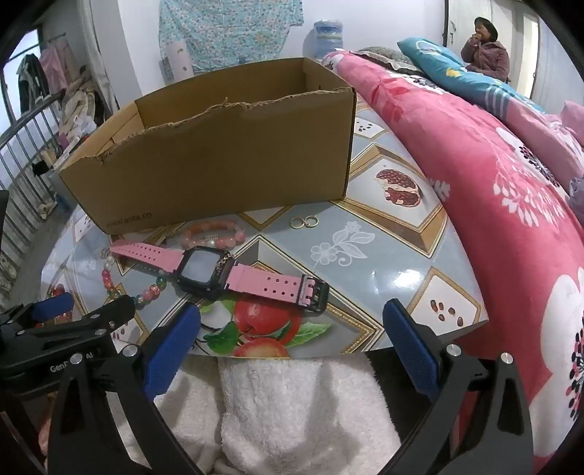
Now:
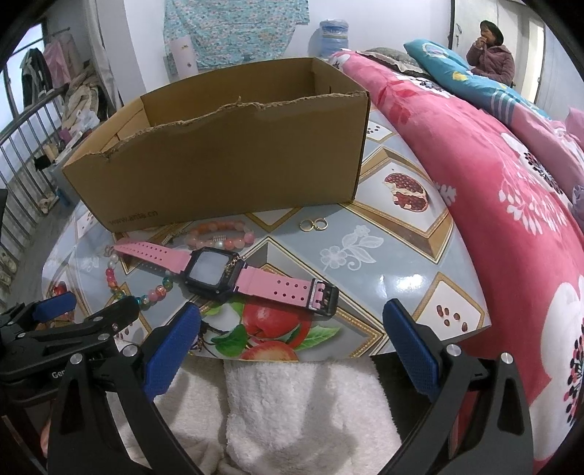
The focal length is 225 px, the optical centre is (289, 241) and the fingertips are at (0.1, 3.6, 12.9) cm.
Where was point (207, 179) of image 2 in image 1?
[198, 180]
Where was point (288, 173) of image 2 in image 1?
[277, 171]
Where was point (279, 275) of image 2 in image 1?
[269, 272]
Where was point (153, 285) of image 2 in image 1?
[147, 284]
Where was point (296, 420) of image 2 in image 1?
[289, 418]
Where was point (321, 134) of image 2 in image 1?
[307, 131]
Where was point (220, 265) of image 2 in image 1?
[211, 263]
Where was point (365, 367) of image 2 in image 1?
[359, 364]
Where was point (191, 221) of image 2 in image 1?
[185, 222]
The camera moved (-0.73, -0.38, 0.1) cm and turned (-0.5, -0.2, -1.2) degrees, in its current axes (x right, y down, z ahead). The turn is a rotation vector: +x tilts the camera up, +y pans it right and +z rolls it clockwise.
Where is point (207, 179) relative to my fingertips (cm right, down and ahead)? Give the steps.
In image 1: (198, 180)
Lens distortion: small
Without the rotation = (198, 180) rotated by (0.5, 0.2, 1.2) degrees = (200, 176)
Shift in x = 200 - 207 = -7 px, too small to triangulate
Depth by eye ≈ 17.9 cm
Right of the camera ≈ -7.1 cm
Down from the camera ≈ -5.3 cm
From the fingertips = (right, down, depth) - fingertips = (-7.1, -5.3, 17.9) - (0.1, 3.6, 12.9) = (-7.2, -8.9, 5.0) cm
Would closing now pinch that exact spot? no
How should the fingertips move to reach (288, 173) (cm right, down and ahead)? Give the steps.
In image 1: (277, 171)
Lens distortion: small
Without the rotation = (277, 171) rotated by (0.5, 0.2, 1.2) degrees = (279, 169)
Shift in x = 279 - 288 = -9 px, too small to triangulate
Depth by eye ≈ 18.3 cm
Right of the camera ≈ -0.1 cm
Down from the camera ≈ -5.7 cm
From the fingertips = (right, down, depth) - fingertips = (-0.1, -5.7, 18.3) - (0.1, 3.6, 12.9) = (-0.2, -9.3, 5.4) cm
Would closing now pinch that exact spot? no
